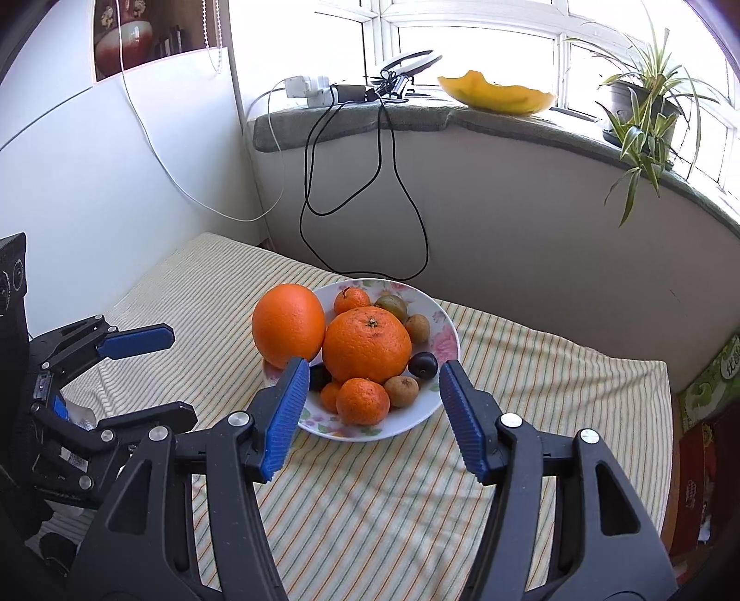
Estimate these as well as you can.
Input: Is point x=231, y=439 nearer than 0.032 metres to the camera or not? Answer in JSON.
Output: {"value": false}
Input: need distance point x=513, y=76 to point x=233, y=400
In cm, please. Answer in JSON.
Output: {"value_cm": 125.0}
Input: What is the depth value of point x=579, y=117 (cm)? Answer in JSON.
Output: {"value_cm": 68.3}
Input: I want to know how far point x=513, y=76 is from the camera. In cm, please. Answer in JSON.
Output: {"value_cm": 74.8}
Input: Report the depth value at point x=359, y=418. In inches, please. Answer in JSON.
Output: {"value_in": 7.2}
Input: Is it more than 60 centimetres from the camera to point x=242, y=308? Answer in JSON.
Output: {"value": false}
